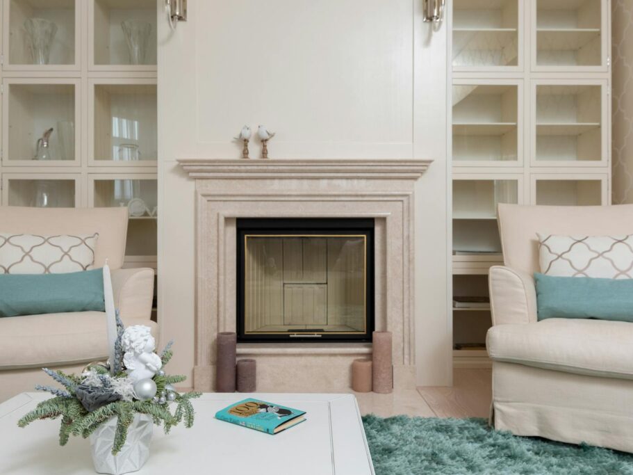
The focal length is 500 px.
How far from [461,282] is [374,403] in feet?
4.30

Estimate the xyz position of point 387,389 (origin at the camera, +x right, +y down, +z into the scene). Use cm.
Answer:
(37, 79, 258)

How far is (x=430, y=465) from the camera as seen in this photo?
1.65 m

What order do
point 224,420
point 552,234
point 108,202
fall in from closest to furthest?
point 224,420
point 552,234
point 108,202

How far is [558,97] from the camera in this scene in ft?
10.5

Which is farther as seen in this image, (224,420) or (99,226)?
(99,226)

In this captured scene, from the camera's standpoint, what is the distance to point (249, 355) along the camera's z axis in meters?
2.70

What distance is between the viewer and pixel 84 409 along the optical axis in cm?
92

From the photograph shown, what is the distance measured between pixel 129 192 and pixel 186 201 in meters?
0.67

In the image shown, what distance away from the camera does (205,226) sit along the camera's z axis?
271 cm

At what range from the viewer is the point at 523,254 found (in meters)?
2.39

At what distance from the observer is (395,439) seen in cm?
186

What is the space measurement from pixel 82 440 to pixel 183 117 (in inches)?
78.5

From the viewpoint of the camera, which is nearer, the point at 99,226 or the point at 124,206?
the point at 99,226

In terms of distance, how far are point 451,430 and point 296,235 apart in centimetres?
131

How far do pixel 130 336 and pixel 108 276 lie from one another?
122mm

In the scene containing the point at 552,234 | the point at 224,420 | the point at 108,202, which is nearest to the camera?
the point at 224,420

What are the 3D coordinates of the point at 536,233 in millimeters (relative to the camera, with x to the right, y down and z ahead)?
(1058, -20, 2406)

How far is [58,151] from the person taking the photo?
3.19 metres

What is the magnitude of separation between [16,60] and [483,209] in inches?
122

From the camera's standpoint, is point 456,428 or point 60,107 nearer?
point 456,428

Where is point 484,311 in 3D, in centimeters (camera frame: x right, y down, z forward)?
(114, 50, 338)

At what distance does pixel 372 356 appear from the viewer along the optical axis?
2.66 meters
